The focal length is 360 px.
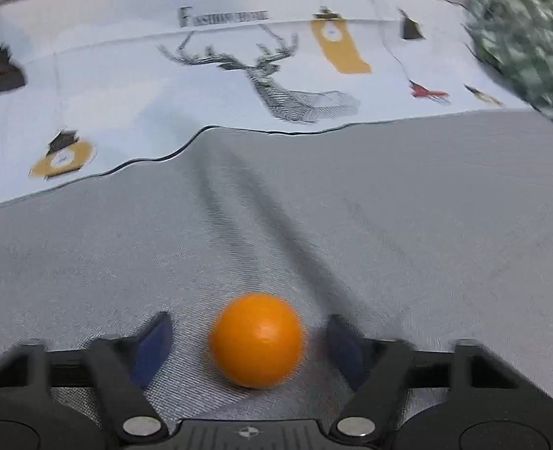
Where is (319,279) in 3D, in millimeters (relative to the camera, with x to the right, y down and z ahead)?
(20, 25, 171)

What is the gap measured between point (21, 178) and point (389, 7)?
0.58 meters

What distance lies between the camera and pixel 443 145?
32.6 centimetres

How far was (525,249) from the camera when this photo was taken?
20.5cm

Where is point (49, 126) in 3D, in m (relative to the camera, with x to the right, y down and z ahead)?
(-0.224, -0.100, 0.302)

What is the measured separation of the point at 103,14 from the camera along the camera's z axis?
351mm

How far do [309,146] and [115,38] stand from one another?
283mm

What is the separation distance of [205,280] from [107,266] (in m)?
0.06

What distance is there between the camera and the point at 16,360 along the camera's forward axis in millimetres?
70

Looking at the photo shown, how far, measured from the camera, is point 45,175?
9.73 inches

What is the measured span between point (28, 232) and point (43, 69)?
255 millimetres

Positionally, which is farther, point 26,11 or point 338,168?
point 26,11

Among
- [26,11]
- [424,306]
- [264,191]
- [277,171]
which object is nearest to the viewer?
[424,306]

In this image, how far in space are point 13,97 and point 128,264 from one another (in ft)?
0.99

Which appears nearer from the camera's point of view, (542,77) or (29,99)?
(29,99)

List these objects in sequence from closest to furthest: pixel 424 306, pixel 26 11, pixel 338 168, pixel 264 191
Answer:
pixel 424 306
pixel 264 191
pixel 338 168
pixel 26 11

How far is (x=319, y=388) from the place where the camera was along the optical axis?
0.13 meters

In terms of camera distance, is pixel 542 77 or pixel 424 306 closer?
pixel 424 306

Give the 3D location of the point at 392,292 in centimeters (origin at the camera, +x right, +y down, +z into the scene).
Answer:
(5.6, 3.2, 16.7)

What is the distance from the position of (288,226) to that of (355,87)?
0.30 meters

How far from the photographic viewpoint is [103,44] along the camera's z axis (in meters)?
0.36

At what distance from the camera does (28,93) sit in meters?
0.32

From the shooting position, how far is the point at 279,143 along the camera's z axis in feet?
0.94
